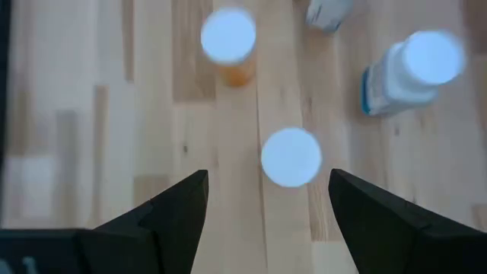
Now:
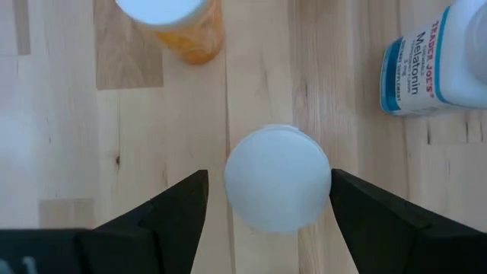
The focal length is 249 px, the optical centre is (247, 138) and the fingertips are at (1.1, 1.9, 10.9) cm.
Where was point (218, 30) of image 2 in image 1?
[254, 64]
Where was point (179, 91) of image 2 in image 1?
[227, 105]
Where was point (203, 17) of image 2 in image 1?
[250, 56]
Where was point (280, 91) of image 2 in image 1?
[293, 104]
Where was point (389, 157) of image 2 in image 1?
[370, 145]
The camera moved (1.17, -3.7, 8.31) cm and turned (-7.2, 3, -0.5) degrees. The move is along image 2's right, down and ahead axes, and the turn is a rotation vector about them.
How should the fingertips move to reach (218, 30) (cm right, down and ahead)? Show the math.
Match in image 1: (254, 64)
Lens distortion: small
Without the rotation = (254, 64) rotated by (7.2, -3, 0.5) degrees = (242, 28)
Disparity in x = 242 - 218 = 24 px
Pixels from centre = 242 - 247 = -5 px
Depth = (focal length * move right - pixels from centre * move ahead) / disparity = (249 * 1.17 - (-5) * 8.31) / 24 = (291.33 - (-41.55)) / 24 = 332.88 / 24 = 13.9 cm
Right of the camera = (x - centre x) * depth / focal length = (218 - 247) * 13.9 / 249 = -1.6 cm
Down from the camera = (y - centre y) * depth / focal length = (30 - 138) * 13.9 / 249 = -6.0 cm
From the fingertips = (right, down, depth) - fingertips = (-1.6, -6.0, 13.9) - (1.1, 1.9, 10.9) = (-2.7, -7.9, 3.0) cm
Would the fingertips close on that exact spot? no
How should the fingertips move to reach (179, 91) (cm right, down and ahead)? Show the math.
Match in image 1: (227, 105)
Lens distortion: small
Without the rotation = (227, 105) rotated by (7.2, -3, 0.5) degrees = (214, 72)
Disparity in x = 214 - 179 = 35 px
Pixels from centre = 214 - 247 = -33 px
Depth = (focal length * move right - pixels from centre * move ahead) / disparity = (249 * 1.17 - (-33) * 8.31) / 35 = (291.33 - (-274.23)) / 35 = 565.56 / 35 = 16.2 cm
Right of the camera = (x - centre x) * depth / focal length = (179 - 247) * 16.2 / 249 = -4.4 cm
Down from the camera = (y - centre y) * depth / focal length = (91 - 138) * 16.2 / 249 = -3.1 cm
From the fingertips = (right, down, depth) - fingertips = (-4.4, -3.1, 16.2) - (1.1, 1.9, 10.9) = (-5.5, -5.0, 5.3) cm
Would the fingertips close on that exact spot? no
